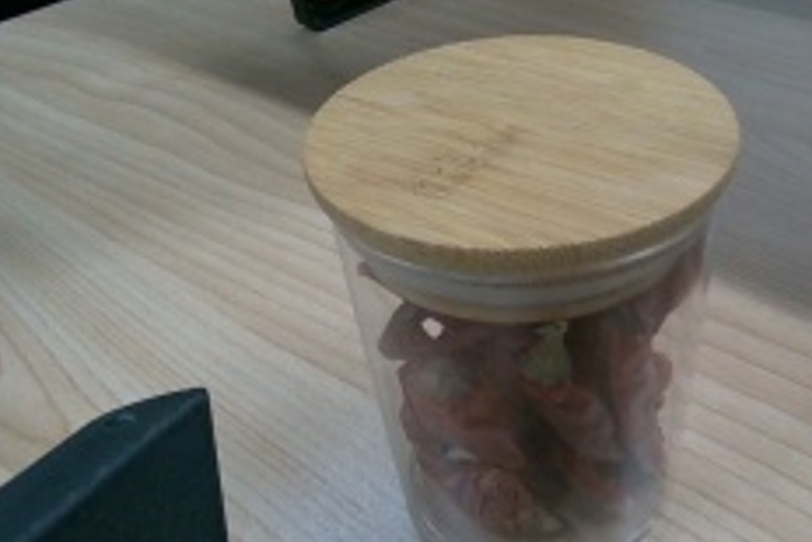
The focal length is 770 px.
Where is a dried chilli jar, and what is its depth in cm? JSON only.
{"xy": [523, 155], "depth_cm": 11.3}
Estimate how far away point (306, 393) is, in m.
0.200
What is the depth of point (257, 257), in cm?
25.0
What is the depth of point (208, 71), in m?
0.377
